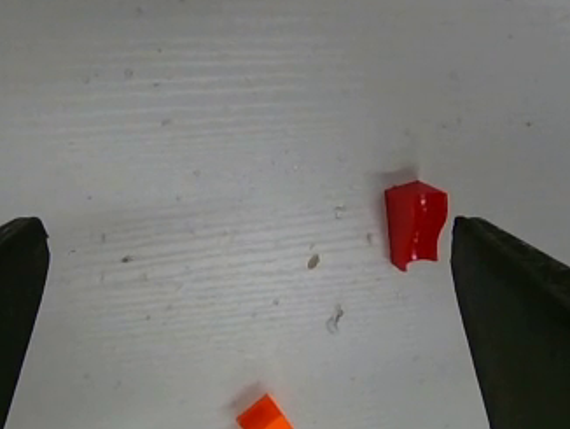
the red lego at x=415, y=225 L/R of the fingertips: right
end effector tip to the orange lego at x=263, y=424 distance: 5.3 inches
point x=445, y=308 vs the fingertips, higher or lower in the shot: lower
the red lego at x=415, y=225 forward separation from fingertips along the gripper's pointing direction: 2.4 inches
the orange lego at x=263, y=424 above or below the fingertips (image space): below
